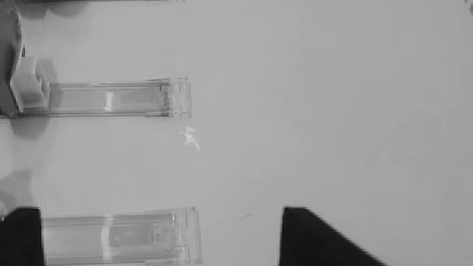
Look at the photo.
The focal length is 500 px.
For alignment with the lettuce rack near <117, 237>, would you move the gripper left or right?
Left
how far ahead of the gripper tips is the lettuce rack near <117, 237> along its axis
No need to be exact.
8 inches
